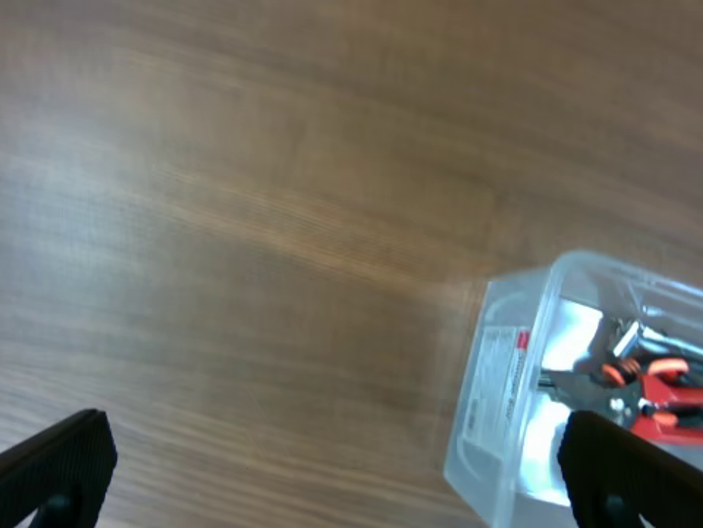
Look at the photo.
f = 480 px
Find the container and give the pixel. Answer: 501,396
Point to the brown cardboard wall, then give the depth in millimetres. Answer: Not in view.
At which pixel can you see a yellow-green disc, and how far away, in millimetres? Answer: No yellow-green disc in view.
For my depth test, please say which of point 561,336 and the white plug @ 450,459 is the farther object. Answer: Can't see any white plug.
